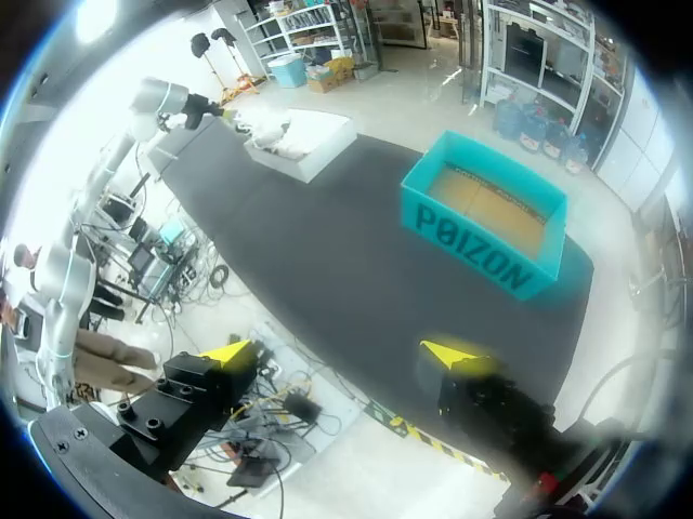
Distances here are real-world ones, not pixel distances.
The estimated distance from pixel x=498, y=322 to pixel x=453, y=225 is 0.262 m.
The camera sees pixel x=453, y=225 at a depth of 0.445 m.
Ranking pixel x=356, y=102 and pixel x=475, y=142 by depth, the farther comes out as pixel x=356, y=102.
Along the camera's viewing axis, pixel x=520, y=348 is 0.392 m out.
